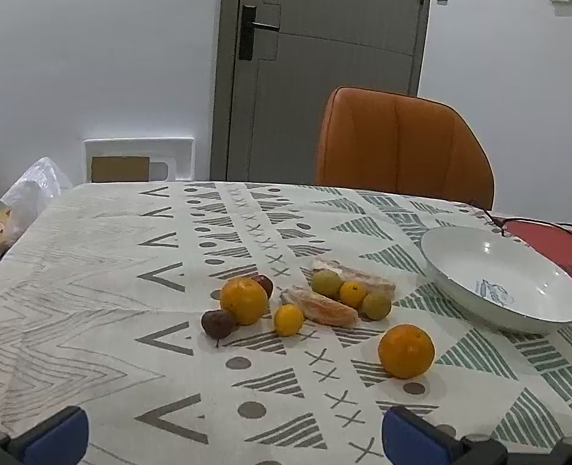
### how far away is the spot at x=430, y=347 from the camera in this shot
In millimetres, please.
The camera is 320 mm from the spot at x=430, y=347.

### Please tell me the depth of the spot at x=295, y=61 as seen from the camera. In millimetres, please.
I'd say 1796 mm.

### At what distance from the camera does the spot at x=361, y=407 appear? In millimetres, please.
About 285 mm.

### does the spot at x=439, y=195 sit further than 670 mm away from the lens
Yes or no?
Yes

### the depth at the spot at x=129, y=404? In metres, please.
Its depth is about 0.256 m.

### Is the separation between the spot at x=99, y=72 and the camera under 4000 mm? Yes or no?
Yes

